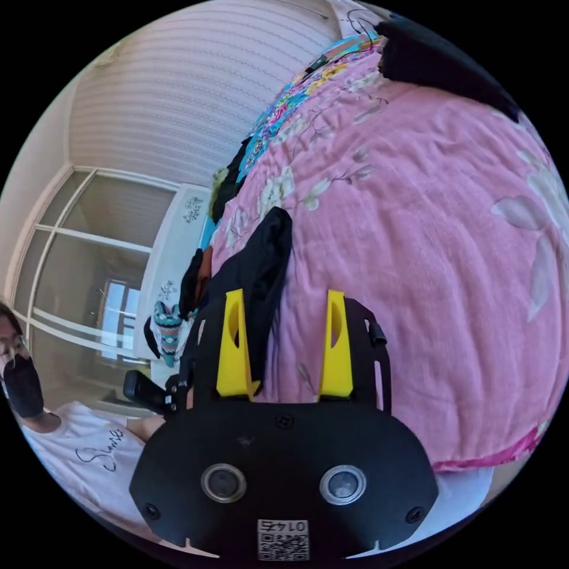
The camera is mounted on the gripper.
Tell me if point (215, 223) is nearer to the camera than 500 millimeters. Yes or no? No.
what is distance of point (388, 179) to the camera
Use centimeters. Around 13.3 centimeters.
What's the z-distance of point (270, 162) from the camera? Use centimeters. Around 43.6 centimeters.
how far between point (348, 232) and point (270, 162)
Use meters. Around 0.446 meters.
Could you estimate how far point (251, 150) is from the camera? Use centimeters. Around 84.1 centimeters.
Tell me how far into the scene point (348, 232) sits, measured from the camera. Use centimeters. Around 17.3 centimeters.
